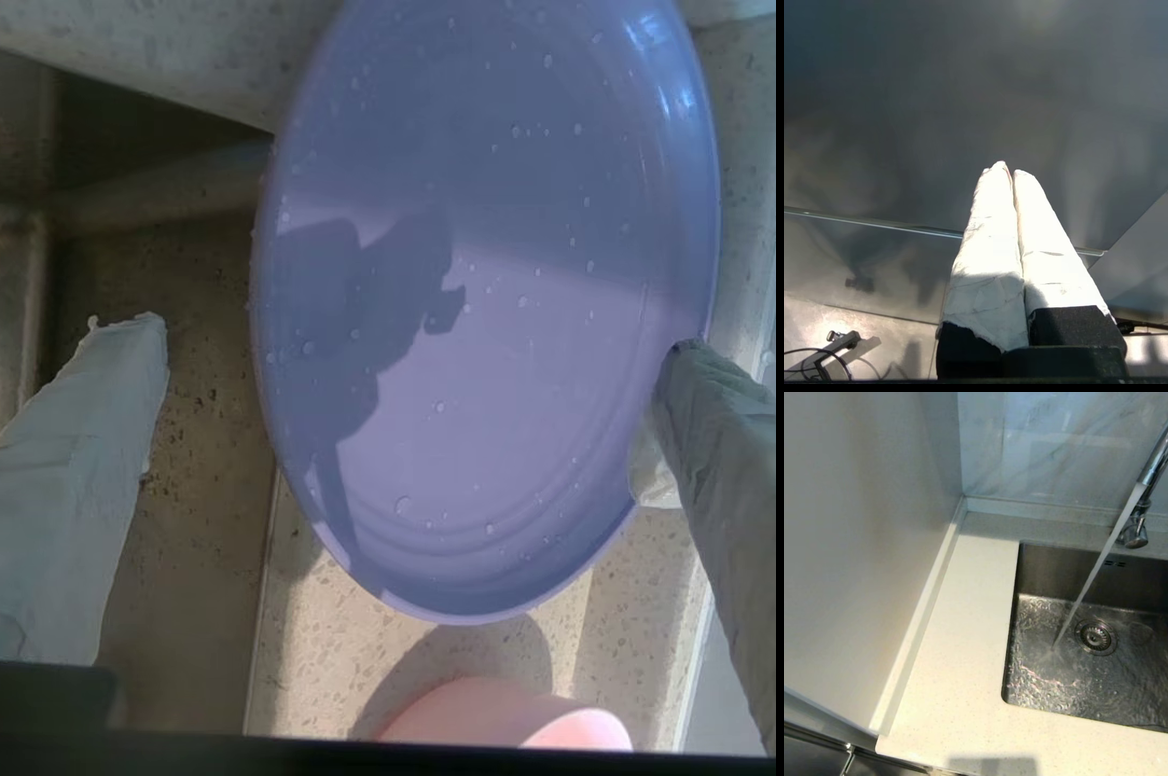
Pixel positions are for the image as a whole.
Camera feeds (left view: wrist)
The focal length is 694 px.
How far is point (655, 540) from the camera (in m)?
0.286
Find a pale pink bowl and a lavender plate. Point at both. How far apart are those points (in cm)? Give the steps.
Pale pink bowl: pixel (506, 724), depth ≈ 21.7 cm
Lavender plate: pixel (485, 323), depth ≈ 21.6 cm
Difference in the image plane ≈ 12.7 cm
Depth difference = 21.7 - 21.6 = 0.1 cm
Distance = √(difference in the image plane² + depth difference²) = √(12.7² + 0.1²) = 12.7 cm
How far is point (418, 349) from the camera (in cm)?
20.1
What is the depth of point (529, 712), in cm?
22.0
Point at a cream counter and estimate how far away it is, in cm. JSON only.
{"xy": [321, 658], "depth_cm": 21.3}
